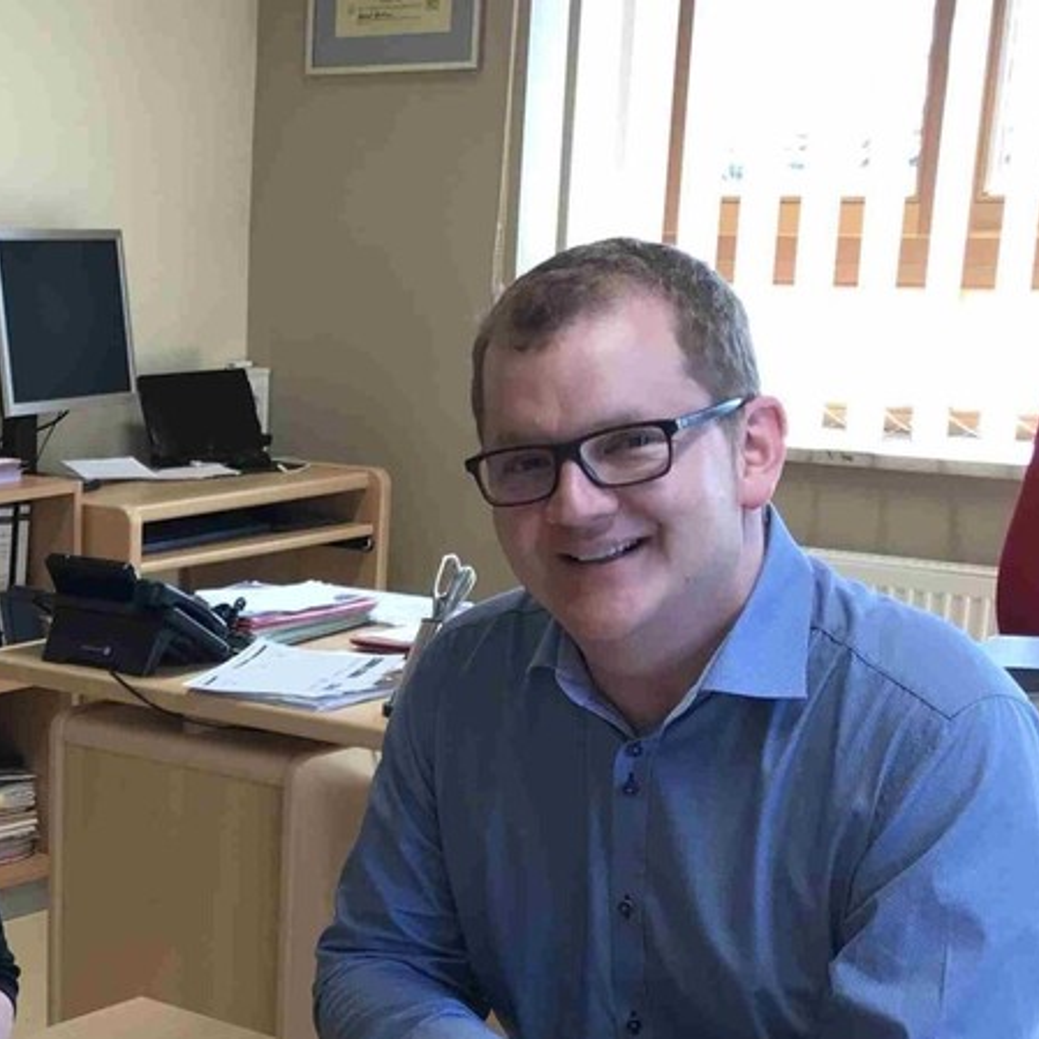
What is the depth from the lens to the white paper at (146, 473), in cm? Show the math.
Edge pixels: (66, 470), (223, 466)
True size parallel to the image plane ≈ 33.0 cm
Apparent size = √((223 − 66)² + (470 − 466)²) = 157 px
Focal length ≈ 1910 px
Depth = focal length × true size / apparent size = 1910 × 33.0 / 157 = 401.5 cm
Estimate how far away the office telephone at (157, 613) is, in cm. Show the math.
Edge pixels: (49, 609), (248, 642)
True size parallel to the image plane ≈ 25.7 cm
Apparent size = √((248 − 49)² + (642 − 609)²) = 202 px
Depth = focal length × true size / apparent size = 1910 × 25.7 / 202 = 243.0 cm
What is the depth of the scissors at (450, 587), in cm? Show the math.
Edge pixels: (456, 553), (441, 622)
True size parallel to the image plane ≈ 8.6 cm
Apparent size = √((456 − 441)² + (622 − 553)²) = 71 px
Depth = focal length × true size / apparent size = 1910 × 8.6 / 71 = 231.4 cm
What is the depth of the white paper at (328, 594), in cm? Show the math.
Edge pixels: (198, 591), (431, 609)
True size parallel to the image plane ≈ 33.5 cm
Apparent size = √((431 − 198)² + (609 − 591)²) = 234 px
Depth = focal length × true size / apparent size = 1910 × 33.5 / 234 = 273.4 cm
